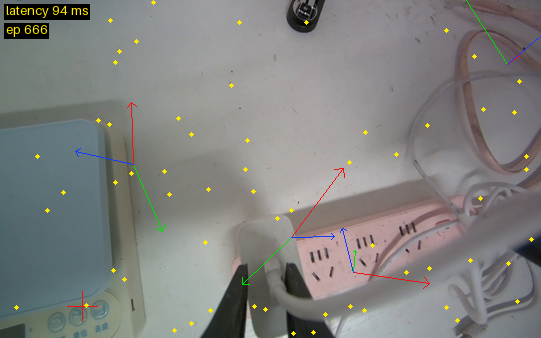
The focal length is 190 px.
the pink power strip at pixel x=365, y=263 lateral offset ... 3.3 inches right
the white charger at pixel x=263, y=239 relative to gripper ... 0.1 inches left, then 0.3 inches up, then 0.5 inches forward
